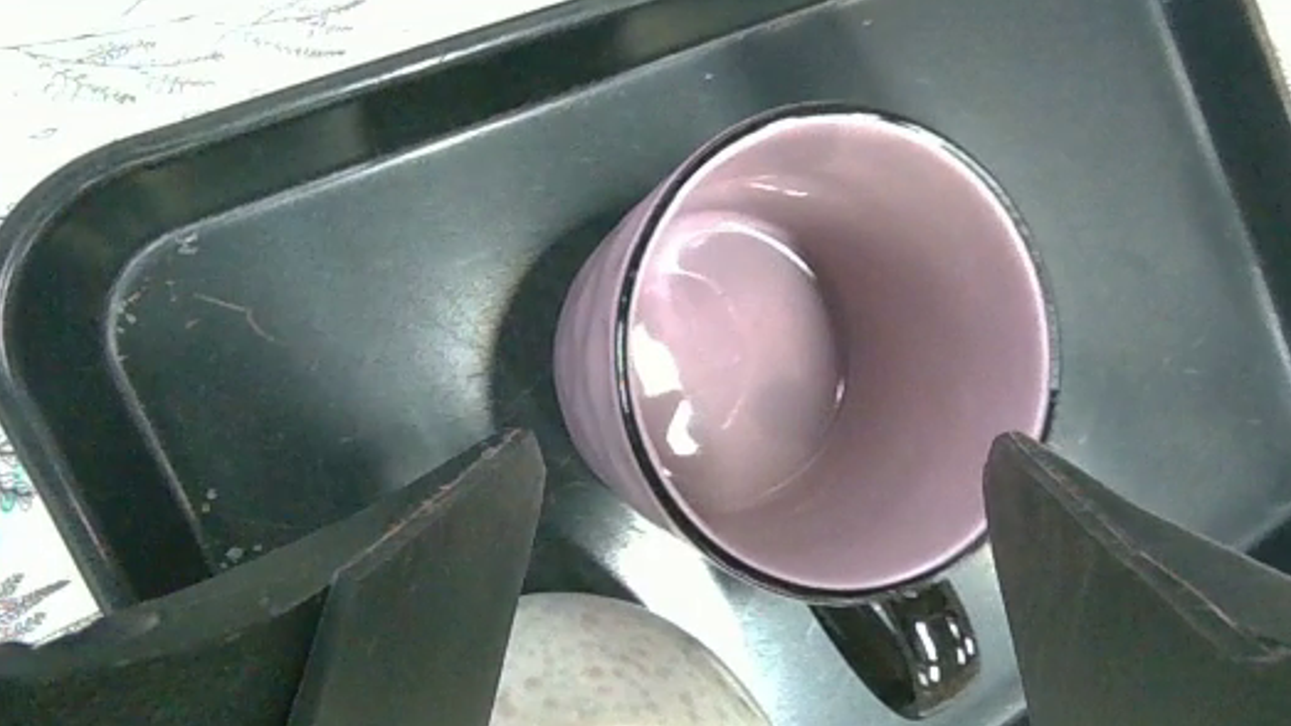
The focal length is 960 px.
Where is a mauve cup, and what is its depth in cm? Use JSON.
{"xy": [808, 334], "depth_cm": 25.4}
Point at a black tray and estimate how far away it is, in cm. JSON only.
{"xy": [275, 302], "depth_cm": 21.2}
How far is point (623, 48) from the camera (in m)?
0.237
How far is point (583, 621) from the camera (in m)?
0.181
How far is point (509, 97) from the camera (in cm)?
22.9
